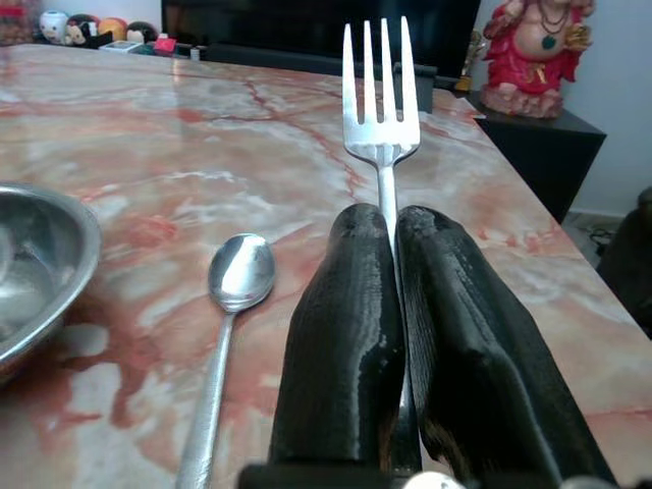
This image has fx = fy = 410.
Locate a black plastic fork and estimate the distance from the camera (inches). I can't find the black plastic fork in this picture.
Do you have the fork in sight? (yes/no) yes
